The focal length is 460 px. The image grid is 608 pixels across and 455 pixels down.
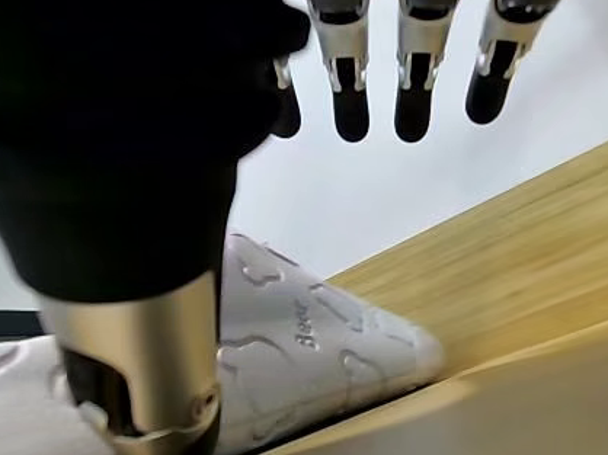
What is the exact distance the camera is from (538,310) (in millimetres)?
223

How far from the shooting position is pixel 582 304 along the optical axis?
214 millimetres

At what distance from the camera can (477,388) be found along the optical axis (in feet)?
0.38

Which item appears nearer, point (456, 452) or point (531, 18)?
point (456, 452)

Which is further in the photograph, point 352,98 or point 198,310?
point 352,98

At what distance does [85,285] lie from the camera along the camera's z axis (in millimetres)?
63

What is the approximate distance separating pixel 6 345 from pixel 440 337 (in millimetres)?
203

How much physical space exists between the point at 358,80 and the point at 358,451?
130mm

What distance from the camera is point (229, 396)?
5.14 inches

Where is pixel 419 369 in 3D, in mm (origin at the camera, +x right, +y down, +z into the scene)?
(49, 60, 189)

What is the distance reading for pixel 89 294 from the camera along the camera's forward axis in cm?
6.4

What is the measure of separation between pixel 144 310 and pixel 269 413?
0.271 ft

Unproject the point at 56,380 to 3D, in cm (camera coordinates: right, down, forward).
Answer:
(-4.8, 3.0, 9.1)

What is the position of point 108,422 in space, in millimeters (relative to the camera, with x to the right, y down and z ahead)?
(-35, 35, 84)

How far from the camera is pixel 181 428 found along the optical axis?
0.09 meters

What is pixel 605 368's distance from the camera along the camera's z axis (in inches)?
3.70

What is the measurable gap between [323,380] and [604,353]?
83mm

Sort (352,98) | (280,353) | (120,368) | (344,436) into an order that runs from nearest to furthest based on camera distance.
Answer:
(120,368)
(344,436)
(280,353)
(352,98)

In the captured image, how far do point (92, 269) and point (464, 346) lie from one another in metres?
0.21

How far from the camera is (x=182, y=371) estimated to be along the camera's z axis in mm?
80

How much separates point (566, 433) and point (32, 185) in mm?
74

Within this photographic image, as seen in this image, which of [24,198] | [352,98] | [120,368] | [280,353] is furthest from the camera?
[352,98]

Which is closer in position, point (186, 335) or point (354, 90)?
point (186, 335)
